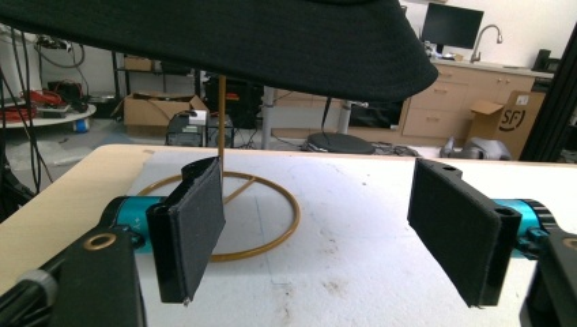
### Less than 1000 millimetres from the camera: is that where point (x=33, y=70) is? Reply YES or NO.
NO

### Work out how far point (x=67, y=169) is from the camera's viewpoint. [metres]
About 1.75 metres

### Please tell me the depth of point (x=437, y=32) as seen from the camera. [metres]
About 2.99 metres

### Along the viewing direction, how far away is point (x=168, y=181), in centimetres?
About 34 centimetres

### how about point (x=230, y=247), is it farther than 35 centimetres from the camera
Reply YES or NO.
NO

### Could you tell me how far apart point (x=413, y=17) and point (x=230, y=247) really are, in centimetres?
About 342 centimetres

